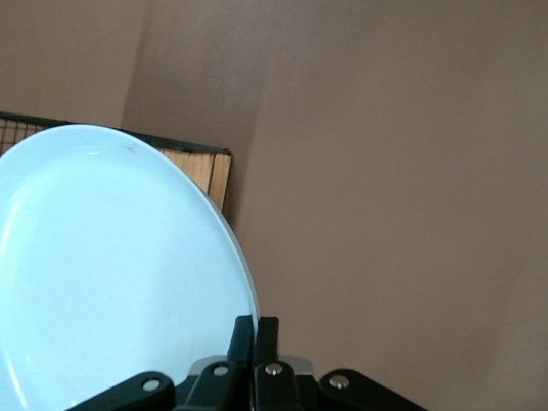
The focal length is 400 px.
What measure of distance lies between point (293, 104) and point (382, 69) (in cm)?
12.9

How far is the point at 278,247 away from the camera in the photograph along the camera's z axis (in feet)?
1.830

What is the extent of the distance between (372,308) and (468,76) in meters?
0.348

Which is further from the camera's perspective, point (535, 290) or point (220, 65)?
point (535, 290)

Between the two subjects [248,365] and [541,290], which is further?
[541,290]

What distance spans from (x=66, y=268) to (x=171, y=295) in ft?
0.198

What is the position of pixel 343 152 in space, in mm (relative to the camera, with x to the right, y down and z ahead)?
(94, -72, 538)

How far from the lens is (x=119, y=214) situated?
0.183m

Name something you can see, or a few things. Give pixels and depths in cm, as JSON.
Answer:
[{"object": "pale blue plate", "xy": [96, 274], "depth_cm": 19.2}, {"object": "wooden tray", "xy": [203, 168], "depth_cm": 38.2}]

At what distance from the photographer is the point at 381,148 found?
53.6 cm

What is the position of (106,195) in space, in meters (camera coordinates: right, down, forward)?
(-0.077, -0.005, 0.184)

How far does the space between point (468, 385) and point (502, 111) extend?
0.401 m

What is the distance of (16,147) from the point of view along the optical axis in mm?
178

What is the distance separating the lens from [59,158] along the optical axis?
0.608 feet

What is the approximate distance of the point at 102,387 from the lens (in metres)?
0.191

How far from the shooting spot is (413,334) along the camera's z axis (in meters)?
0.573

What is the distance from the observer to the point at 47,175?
0.626ft

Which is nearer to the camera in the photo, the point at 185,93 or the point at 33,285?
the point at 33,285
